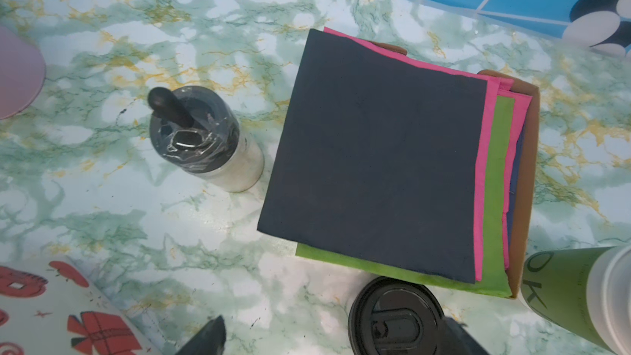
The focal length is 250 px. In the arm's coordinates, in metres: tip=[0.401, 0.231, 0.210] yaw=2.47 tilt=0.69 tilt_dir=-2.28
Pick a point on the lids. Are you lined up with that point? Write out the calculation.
Lids: at (394, 332)
Spot straight below the gripper: (321, 276)
Offset right in the picture ≈ 0.062 m
Offset up in the picture ≈ -0.040 m
Picture right, in the arm's axes = (cos(yaw), sin(yaw)) = (cos(2.47), sin(2.47)) = (-0.783, 0.622)
Picture up, in the arm's axes = (-sin(yaw), cos(yaw)) = (-0.622, -0.783)
Move = offset right × picture right + offset up × picture up = 0.062 × (-0.783, 0.622) + (-0.040) × (-0.622, -0.783) = (-0.024, 0.070) m
Goal = tip + move = (0.401, 0.231) + (-0.024, 0.070) = (0.377, 0.301) m
Length of the move = √((-0.024)² + 0.070²) = 0.074 m
Lined up (within 0.02 m)? 0.074 ≥ 0.02, so no
